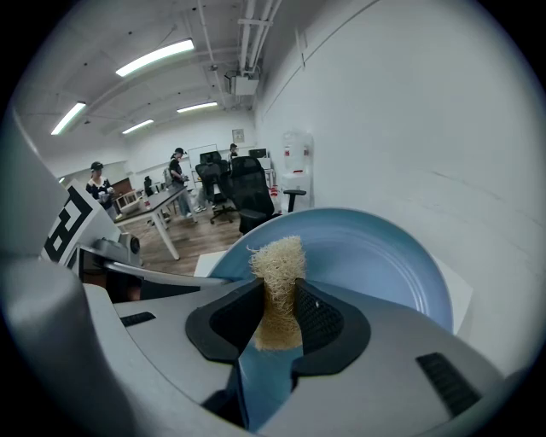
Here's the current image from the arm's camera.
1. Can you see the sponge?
Yes.
